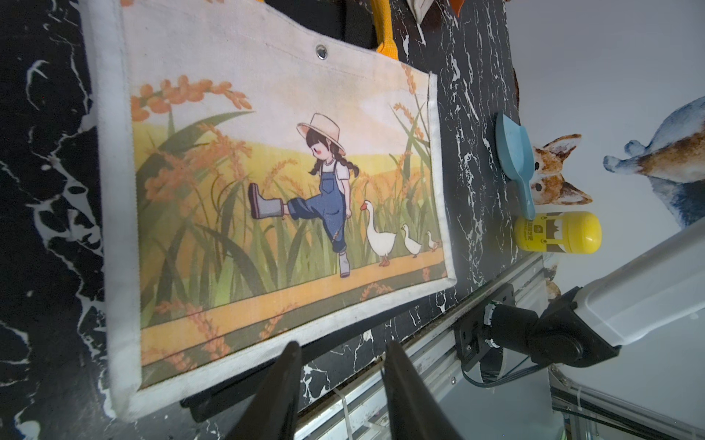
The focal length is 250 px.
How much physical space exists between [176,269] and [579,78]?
0.76m

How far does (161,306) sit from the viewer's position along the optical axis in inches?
5.66

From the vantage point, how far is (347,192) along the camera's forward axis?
23.6cm

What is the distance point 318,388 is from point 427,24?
463 millimetres

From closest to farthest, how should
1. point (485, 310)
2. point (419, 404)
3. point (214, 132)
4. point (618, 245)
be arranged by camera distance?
point (419, 404), point (214, 132), point (485, 310), point (618, 245)

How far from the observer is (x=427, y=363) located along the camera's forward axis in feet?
1.07

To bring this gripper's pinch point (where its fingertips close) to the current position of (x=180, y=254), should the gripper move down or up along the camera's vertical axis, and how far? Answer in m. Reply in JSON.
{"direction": "up", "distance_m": 0.027}

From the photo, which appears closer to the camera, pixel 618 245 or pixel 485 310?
pixel 485 310

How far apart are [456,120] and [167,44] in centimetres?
38.9

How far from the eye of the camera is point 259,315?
0.18 meters

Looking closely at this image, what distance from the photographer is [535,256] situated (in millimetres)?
573

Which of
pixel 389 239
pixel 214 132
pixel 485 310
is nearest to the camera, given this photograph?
pixel 214 132

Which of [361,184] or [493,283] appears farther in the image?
[493,283]

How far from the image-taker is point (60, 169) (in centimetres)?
14.2

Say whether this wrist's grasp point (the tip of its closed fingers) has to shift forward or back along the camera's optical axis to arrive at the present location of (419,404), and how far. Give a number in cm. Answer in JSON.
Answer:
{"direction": "back", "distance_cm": 3.2}

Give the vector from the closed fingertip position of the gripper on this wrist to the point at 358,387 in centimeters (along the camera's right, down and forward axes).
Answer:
(1.5, 12.0, 16.4)

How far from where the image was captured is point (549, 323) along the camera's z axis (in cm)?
32.5

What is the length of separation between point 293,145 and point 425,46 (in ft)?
0.94

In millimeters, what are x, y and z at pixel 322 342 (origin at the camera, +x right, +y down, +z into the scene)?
(-20, 110, 226)

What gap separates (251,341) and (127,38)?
0.19 metres

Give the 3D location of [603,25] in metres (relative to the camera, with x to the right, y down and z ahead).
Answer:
(0.506, -0.345, 0.478)

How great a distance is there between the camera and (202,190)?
0.16m

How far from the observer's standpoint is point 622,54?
1.523 feet

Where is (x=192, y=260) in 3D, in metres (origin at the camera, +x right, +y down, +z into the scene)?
(-0.096, 0.027, 0.156)

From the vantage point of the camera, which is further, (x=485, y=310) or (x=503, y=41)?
(x=503, y=41)

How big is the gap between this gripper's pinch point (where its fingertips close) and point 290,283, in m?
0.11

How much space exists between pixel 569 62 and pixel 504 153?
0.27 metres
